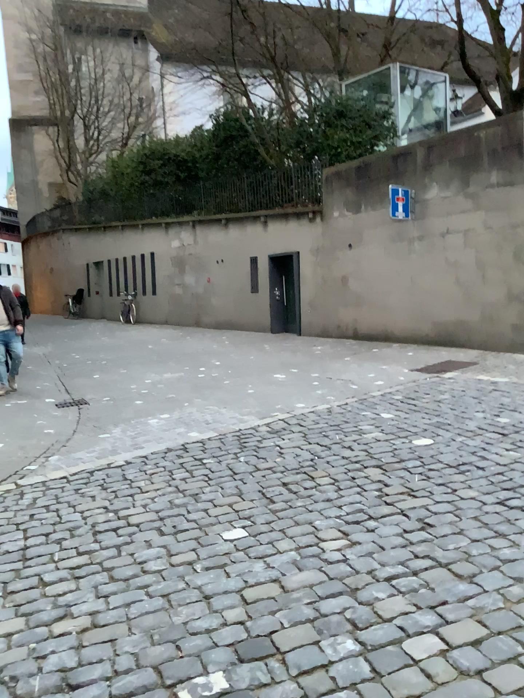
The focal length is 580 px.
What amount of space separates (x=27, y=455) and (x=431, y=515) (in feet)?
11.1

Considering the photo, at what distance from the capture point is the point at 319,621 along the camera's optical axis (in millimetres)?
2172

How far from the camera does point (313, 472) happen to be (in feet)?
13.1

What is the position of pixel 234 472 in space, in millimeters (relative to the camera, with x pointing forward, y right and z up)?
(4137, -187, -933)

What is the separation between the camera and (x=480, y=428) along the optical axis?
15.3 ft

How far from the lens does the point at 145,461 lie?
453 centimetres

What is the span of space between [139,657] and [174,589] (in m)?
0.48

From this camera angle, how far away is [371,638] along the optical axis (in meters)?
2.05

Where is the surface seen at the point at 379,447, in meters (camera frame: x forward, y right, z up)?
(4.39, 0.90, -0.80)

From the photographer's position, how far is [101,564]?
285cm

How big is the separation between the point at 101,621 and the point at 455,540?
5.38ft

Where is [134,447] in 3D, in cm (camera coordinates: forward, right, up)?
(485, -107, -89)

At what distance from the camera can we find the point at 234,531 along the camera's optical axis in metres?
3.11

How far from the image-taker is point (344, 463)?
13.5 feet

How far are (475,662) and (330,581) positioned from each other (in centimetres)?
72

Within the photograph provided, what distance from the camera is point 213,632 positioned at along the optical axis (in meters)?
2.17
